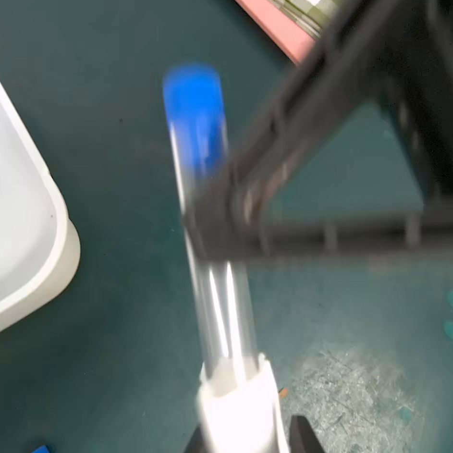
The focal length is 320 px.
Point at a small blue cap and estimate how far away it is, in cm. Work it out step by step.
Location: (191, 89)
Endpoints: (168, 124), (224, 116)
Apparent size = √((224 - 168)² + (124 - 116)²) = 57 px
Actual size ≈ 1.4 cm
Distance from the camera = focal length × actual size / apparent size = 320 × 1.4 / 57 = 7.9 cm
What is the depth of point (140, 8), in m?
0.330
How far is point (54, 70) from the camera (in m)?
0.298
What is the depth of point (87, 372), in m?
0.243
